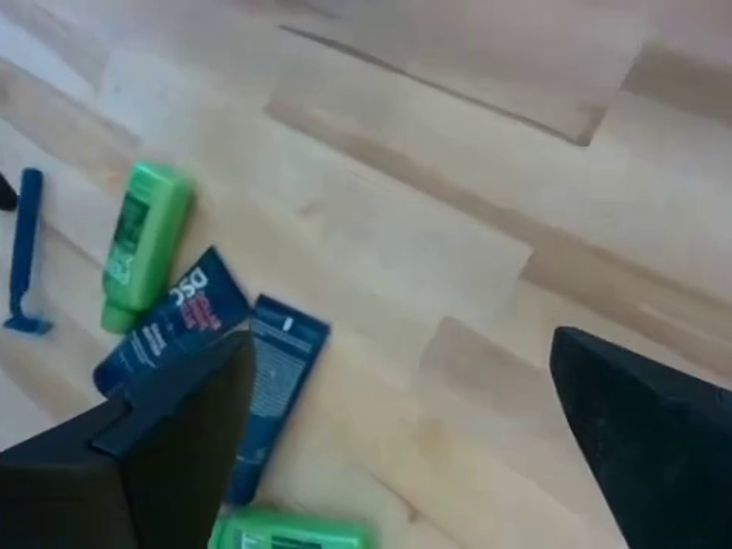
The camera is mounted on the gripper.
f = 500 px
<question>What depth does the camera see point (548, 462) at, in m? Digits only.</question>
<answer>0.207</answer>
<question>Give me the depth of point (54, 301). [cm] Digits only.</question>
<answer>34.5</answer>
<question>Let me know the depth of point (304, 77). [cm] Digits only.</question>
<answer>25.2</answer>
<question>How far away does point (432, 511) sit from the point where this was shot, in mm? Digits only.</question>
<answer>230</answer>
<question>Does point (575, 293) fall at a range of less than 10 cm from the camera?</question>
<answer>no</answer>
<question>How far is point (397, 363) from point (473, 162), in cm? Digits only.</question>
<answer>9.8</answer>
